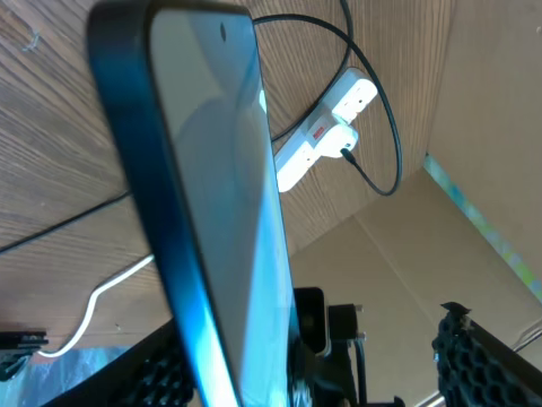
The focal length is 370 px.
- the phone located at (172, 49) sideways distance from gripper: left: 0.018 m
